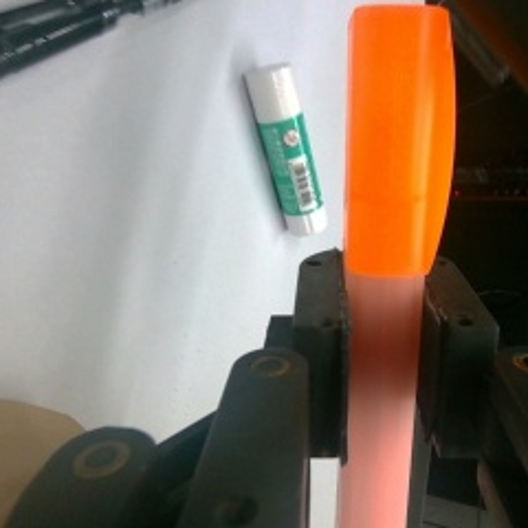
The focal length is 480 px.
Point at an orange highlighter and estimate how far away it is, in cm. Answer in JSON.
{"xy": [403, 93], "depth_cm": 7.3}
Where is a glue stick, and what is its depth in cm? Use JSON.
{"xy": [269, 82], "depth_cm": 24.2}
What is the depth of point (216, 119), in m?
0.236
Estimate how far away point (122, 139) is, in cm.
18.9
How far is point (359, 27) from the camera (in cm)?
7.4
